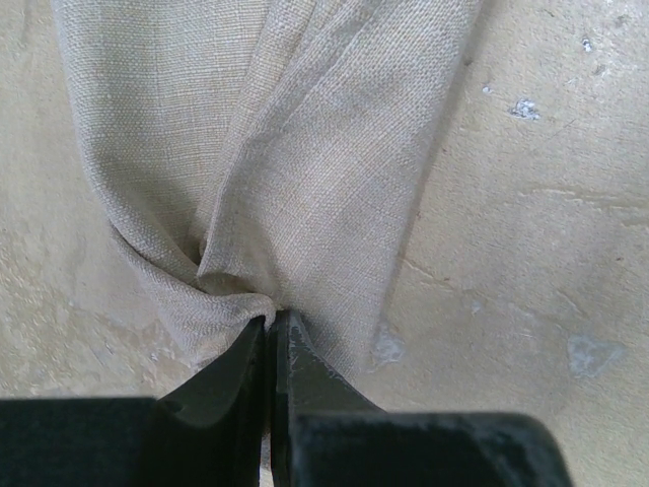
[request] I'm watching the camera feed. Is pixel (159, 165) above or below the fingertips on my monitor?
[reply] In the picture, pixel (159, 165) is above the fingertips.
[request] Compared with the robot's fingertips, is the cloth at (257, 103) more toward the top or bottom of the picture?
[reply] The cloth at (257, 103) is closer to the top edge than the robot's fingertips.
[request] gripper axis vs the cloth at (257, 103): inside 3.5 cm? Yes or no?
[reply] No.
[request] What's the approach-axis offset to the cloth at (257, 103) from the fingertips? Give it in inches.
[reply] The cloth at (257, 103): 1.6 in.
